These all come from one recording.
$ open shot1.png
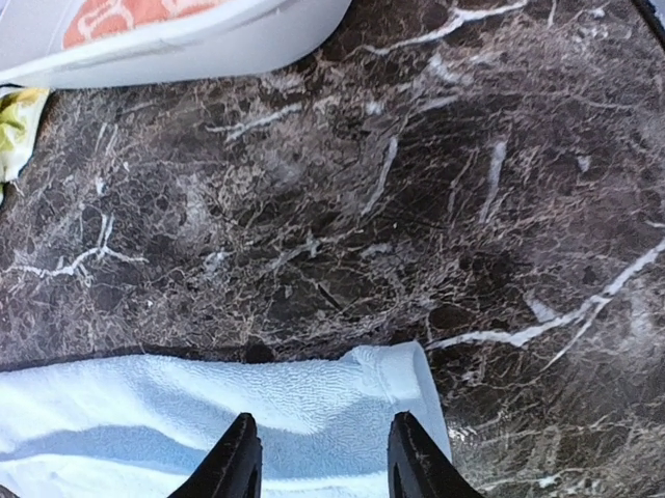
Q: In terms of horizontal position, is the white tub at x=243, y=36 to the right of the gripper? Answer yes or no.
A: no
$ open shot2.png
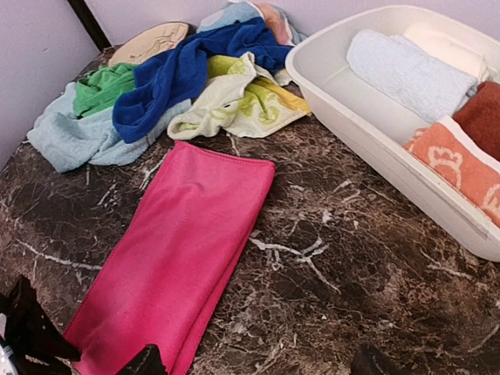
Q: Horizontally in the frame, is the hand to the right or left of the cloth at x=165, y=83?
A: right
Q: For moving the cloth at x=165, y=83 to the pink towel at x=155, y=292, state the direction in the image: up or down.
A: down
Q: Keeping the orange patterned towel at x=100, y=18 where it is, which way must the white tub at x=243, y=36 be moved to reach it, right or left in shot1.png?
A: left
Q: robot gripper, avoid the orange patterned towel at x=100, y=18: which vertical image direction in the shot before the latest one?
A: down
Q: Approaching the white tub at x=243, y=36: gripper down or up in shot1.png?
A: up
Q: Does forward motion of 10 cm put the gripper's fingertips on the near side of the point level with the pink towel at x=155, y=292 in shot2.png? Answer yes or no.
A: yes
